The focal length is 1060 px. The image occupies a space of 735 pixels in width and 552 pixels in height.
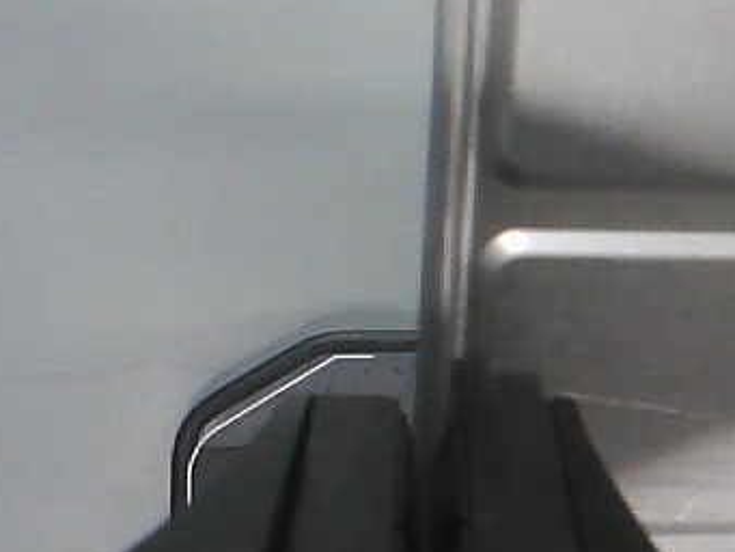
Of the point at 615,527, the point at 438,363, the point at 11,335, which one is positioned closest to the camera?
the point at 615,527

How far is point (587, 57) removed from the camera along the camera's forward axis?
134 mm

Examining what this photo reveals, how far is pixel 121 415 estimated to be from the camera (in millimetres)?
1002

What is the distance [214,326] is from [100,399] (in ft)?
0.407

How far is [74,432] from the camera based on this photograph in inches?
39.32

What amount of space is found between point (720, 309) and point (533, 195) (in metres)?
0.030

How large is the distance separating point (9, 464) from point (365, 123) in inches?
17.65

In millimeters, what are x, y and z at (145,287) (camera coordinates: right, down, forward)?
(-204, 10, 991)

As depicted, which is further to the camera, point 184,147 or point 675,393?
point 184,147

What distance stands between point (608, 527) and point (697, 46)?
72mm

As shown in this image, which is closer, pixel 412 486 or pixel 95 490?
pixel 412 486

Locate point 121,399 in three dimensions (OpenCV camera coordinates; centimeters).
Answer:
(-22.8, 11.5, 100.4)

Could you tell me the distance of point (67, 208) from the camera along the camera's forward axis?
979mm

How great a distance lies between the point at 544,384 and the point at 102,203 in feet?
2.898

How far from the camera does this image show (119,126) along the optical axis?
0.964 m

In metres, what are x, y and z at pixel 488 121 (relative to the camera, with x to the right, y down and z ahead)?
(0.015, -0.020, 0.134)

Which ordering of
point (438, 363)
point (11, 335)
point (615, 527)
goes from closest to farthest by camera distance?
point (615, 527) < point (438, 363) < point (11, 335)

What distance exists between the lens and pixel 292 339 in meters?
1.006

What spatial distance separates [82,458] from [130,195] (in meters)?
0.246

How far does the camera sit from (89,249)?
3.218 feet

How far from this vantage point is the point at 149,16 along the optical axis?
915 millimetres

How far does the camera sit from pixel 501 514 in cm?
8.9
